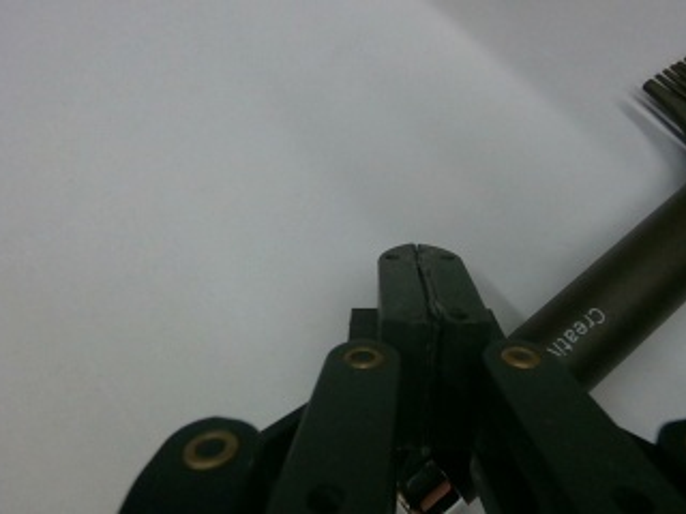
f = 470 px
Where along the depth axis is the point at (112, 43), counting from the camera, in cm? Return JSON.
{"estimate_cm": 15.3}
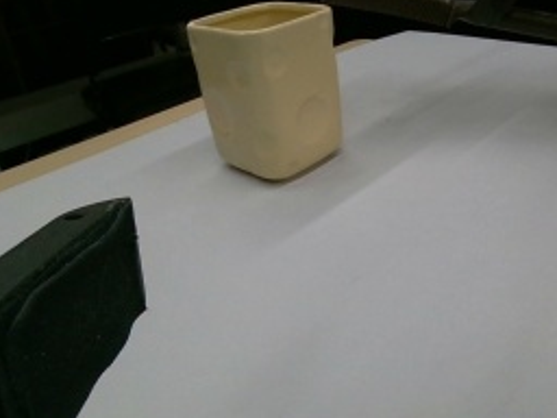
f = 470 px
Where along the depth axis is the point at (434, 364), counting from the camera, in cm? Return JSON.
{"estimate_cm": 19.9}
